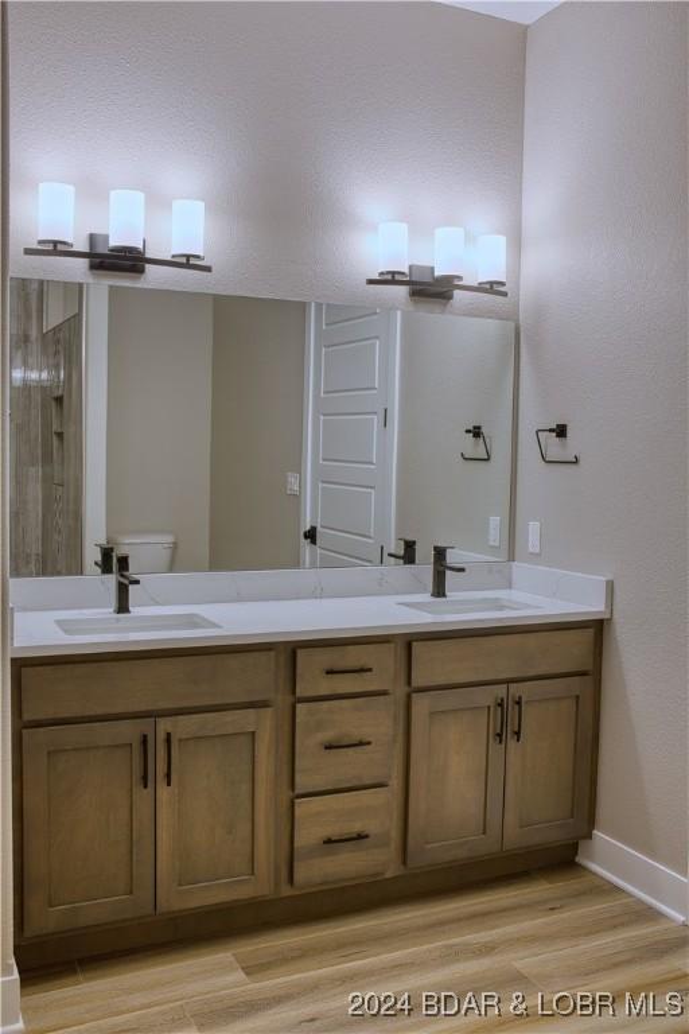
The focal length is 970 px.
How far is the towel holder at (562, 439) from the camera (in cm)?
328.3
